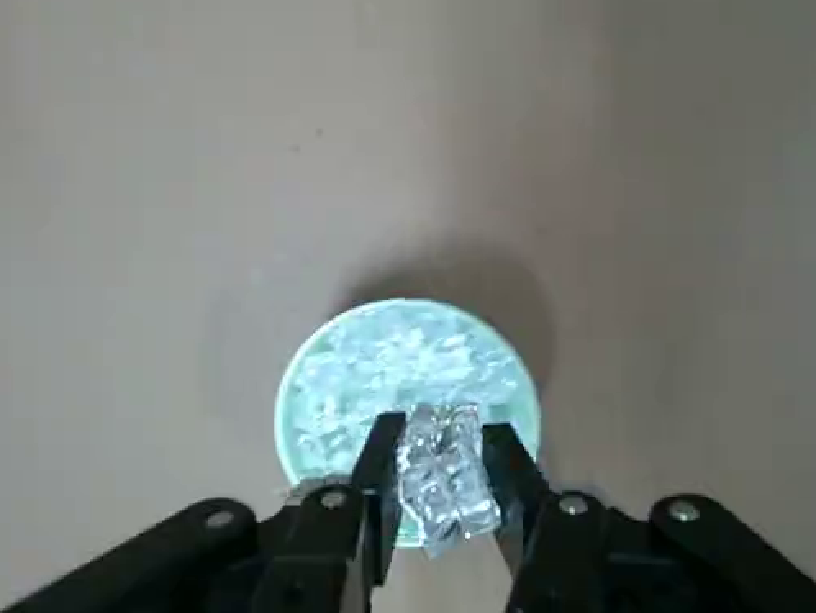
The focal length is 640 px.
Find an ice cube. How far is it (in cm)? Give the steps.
Pixel: (449, 482)
Edges: (427, 404), (456, 539)
Apparent size = sqrt((456 - 427)**2 + (539 - 404)**2) = 138 px
True size ~ 2.9 cm
Depth = focal length * true size / apparent size = 640 * 2.9 / 138 = 13.4 cm
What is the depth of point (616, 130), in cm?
35.9
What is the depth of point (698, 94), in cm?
35.6
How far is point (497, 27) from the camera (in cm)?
35.0
